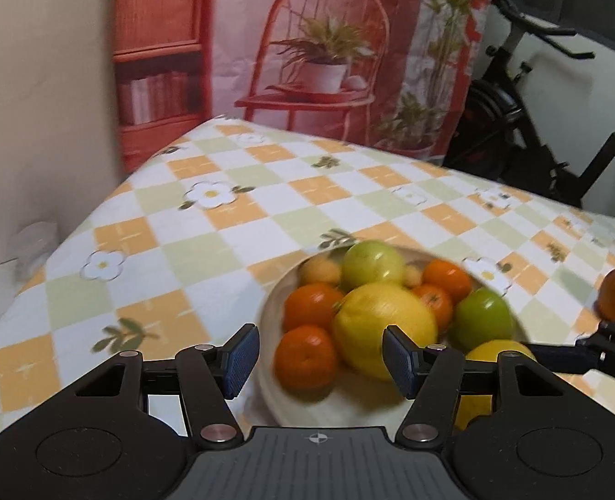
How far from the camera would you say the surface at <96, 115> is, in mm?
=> The depth is 796 mm.
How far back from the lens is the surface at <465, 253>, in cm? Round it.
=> I'd say 33 cm.
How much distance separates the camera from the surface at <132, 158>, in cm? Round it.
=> Maybe 69 cm.
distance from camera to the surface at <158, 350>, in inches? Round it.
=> That's 8 in.
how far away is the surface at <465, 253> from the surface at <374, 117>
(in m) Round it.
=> Roughly 0.83 m.
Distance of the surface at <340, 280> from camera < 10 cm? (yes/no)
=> No.
